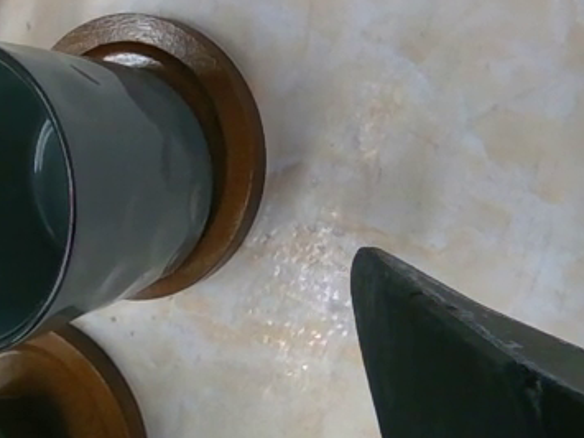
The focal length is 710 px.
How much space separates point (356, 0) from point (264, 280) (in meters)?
0.103

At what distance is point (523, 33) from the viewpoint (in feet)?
0.731

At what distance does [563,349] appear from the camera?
103 millimetres

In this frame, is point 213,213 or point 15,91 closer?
point 15,91

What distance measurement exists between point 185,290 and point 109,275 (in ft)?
0.265

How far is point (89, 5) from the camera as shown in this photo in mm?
274

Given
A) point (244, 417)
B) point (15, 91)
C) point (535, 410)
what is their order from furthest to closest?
1. point (244, 417)
2. point (15, 91)
3. point (535, 410)

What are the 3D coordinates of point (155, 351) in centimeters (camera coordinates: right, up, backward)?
(-5.5, -5.3, -28.5)

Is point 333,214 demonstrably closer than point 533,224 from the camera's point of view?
No

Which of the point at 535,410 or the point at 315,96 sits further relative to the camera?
the point at 315,96

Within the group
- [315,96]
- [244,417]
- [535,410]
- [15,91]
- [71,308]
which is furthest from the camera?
[244,417]

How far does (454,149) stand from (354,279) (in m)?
0.094

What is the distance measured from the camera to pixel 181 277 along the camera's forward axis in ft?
0.861

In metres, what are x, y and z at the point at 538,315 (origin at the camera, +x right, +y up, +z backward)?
(0.072, -0.028, -0.233)

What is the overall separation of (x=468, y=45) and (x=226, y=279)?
0.116 meters

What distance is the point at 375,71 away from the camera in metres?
0.240

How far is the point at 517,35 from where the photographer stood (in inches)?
8.81

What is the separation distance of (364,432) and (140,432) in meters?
0.092

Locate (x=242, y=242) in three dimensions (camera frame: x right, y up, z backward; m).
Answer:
(-0.019, -0.009, -0.264)

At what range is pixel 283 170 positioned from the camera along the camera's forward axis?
25.5cm

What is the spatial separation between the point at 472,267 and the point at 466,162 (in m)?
0.033

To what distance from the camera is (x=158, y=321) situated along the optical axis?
283mm

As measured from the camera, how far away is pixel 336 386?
259 mm
